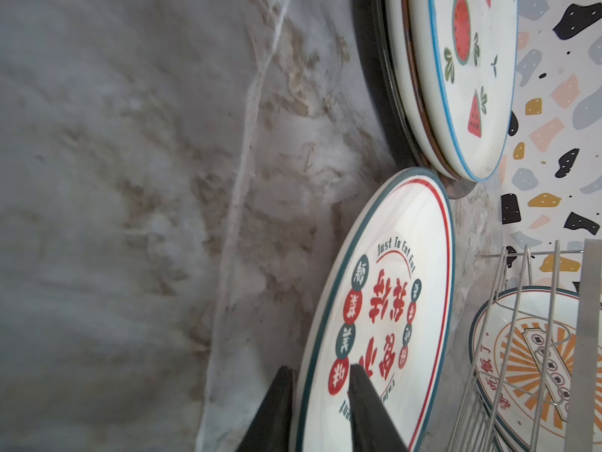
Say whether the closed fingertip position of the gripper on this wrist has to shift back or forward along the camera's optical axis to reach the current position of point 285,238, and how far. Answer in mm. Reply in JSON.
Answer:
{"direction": "forward", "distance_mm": 31}

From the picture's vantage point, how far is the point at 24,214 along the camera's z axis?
71 millimetres

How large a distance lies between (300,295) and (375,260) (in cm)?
4.7

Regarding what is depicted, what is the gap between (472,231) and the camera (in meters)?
0.309

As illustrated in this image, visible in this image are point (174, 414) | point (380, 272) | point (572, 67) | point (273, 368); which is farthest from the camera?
point (572, 67)

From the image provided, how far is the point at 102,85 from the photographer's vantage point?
0.081m

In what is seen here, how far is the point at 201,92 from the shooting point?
9.7 centimetres

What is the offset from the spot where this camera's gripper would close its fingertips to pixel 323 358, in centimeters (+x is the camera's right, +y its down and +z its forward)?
(0.4, 0.2, 2.3)

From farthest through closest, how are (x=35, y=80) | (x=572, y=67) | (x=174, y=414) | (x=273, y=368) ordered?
1. (x=572, y=67)
2. (x=273, y=368)
3. (x=174, y=414)
4. (x=35, y=80)

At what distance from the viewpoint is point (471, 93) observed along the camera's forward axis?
0.642ft

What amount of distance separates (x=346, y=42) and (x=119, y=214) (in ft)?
0.453

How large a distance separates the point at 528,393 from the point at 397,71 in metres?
0.300

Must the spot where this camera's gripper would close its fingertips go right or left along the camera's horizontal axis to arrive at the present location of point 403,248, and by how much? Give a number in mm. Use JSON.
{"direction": "right", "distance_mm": 62}

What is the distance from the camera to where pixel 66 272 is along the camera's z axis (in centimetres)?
7.6

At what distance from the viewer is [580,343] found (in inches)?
7.73

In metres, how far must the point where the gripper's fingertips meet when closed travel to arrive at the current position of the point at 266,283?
0.046

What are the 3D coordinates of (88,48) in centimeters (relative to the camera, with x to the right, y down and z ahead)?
(-5.9, -4.6, 7.9)

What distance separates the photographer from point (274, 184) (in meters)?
0.118

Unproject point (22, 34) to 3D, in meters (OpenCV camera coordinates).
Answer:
(-0.069, -0.044, 0.071)

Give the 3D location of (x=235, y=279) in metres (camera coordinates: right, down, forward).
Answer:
(-0.027, 0.021, 0.108)

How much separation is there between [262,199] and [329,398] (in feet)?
0.319

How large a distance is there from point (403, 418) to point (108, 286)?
0.212 metres

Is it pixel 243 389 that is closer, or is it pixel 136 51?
pixel 136 51

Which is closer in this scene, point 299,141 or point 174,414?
point 174,414

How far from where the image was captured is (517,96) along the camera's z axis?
36.0 cm

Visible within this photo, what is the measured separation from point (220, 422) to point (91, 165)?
0.330ft

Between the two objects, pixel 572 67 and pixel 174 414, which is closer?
pixel 174 414
